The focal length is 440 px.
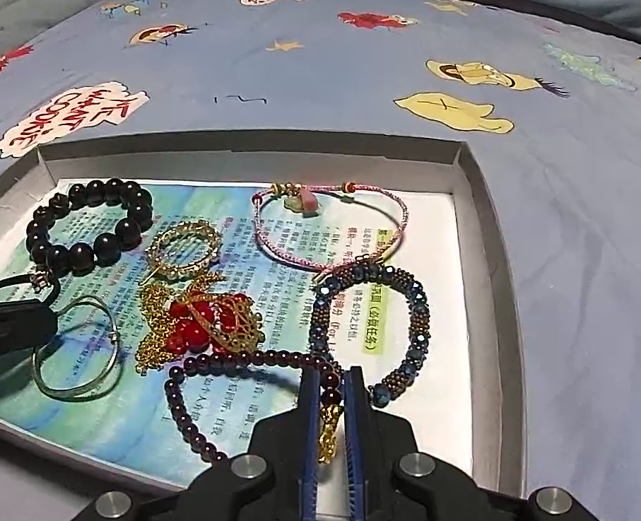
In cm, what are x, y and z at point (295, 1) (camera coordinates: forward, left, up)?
(73.2, 5.0, 49.9)

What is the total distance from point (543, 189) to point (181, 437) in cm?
24.5

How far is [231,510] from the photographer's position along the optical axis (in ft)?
0.216

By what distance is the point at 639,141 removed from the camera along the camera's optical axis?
0.322 m

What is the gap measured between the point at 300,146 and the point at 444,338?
0.135 m

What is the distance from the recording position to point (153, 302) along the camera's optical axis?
0.188m

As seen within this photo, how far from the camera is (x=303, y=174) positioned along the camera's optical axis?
246 millimetres

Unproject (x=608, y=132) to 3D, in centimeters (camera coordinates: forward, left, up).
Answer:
(32.9, -26.8, 12.3)

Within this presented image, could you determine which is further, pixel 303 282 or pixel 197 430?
pixel 303 282

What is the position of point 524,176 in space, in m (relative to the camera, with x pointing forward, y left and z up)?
(0.259, -0.133, 0.056)

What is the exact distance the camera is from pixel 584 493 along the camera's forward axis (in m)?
0.112

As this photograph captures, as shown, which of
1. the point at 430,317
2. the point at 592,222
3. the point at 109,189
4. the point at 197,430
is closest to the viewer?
the point at 197,430

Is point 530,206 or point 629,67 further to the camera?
point 629,67

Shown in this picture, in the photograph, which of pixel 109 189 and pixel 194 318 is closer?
pixel 194 318

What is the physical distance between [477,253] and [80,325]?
0.181 meters

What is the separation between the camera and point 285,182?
249 mm

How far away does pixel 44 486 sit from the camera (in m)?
0.118

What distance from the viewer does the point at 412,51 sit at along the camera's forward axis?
1.577 ft

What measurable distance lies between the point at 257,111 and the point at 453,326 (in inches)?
9.80

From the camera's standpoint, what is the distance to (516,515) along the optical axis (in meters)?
0.066

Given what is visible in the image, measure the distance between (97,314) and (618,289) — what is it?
255mm

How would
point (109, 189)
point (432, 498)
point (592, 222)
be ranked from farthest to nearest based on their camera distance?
point (109, 189) → point (592, 222) → point (432, 498)

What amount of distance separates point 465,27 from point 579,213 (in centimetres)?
53.3
